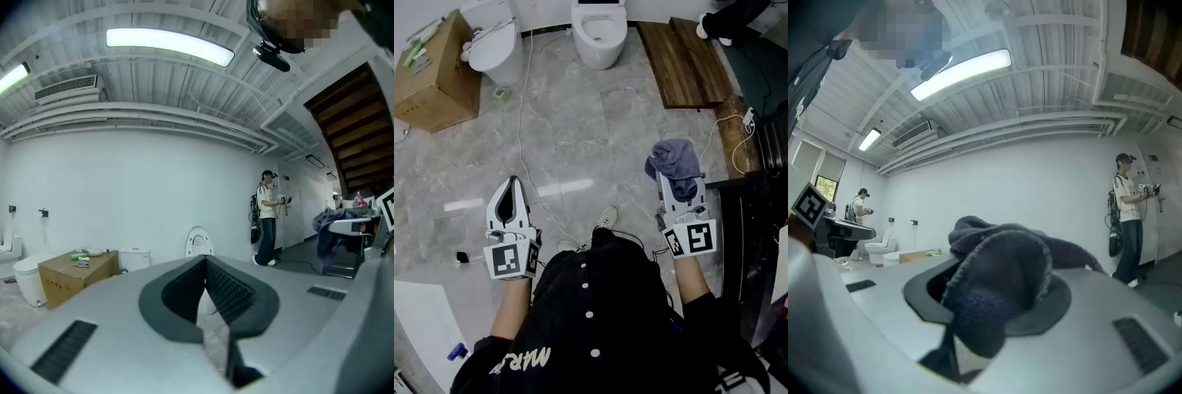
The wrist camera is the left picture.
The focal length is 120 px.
As far as I can tell, the standing person seen at (267, 219) is 1.7 m from the camera.
Looking at point (207, 237) and point (253, 136), the one further back is point (253, 136).
Seen from the camera, point (121, 127) lies at a depth of 1.5 m.
